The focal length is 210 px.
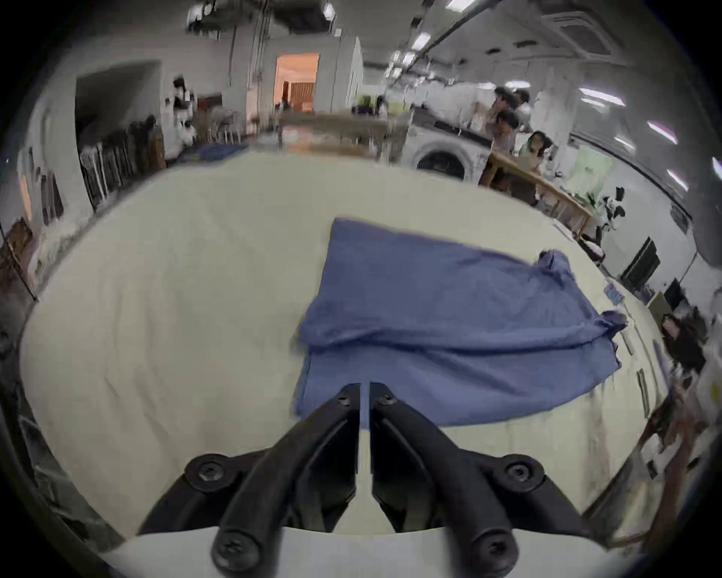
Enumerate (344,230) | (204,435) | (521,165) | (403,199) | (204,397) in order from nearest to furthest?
(204,435)
(204,397)
(344,230)
(403,199)
(521,165)

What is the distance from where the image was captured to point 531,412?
6.73 inches

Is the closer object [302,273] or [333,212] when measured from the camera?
[302,273]

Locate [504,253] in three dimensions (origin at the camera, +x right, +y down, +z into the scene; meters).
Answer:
(0.290, -0.073, 0.368)

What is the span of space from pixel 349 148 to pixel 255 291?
1723 mm

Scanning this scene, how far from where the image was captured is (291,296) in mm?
231

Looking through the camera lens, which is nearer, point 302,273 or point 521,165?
point 302,273

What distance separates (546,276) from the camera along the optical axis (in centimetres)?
34.7

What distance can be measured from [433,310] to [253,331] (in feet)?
0.666

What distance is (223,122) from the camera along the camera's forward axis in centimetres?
302.5

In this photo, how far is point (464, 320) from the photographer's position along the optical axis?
24.7 centimetres

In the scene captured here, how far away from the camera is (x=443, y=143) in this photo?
1068 millimetres

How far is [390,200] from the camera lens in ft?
1.523

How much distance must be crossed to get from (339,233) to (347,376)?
0.217 meters

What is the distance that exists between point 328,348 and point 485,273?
0.278m

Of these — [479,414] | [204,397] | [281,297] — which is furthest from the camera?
[281,297]

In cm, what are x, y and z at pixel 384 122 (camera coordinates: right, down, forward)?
(14.4, -103.9, 106.6)

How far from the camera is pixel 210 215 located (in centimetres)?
31.7

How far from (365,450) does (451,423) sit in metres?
0.083

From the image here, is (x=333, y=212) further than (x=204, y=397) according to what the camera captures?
Yes

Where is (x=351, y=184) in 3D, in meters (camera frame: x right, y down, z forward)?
(-0.026, -0.264, 0.499)

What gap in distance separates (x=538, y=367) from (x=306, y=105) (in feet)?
21.347

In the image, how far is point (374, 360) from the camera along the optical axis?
19.6cm
